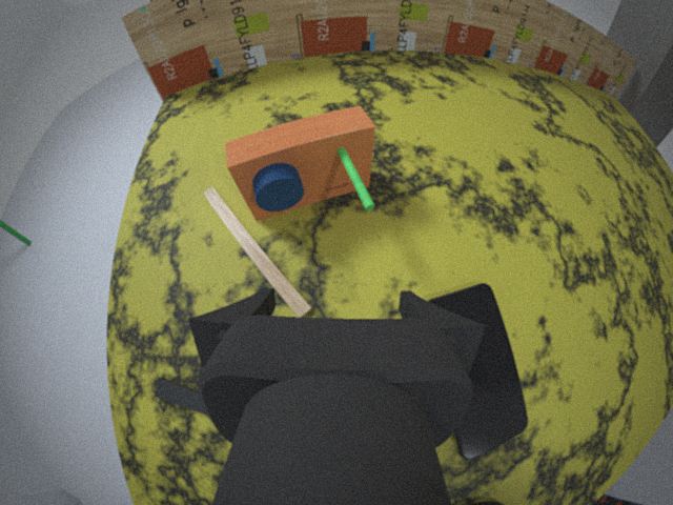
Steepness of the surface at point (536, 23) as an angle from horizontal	90 degrees
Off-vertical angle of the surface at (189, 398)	90 degrees
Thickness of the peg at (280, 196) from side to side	1.6 inches
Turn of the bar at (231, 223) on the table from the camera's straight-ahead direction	38 degrees
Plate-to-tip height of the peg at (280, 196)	0.7 inches
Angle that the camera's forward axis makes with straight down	24 degrees
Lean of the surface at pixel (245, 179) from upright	0 degrees
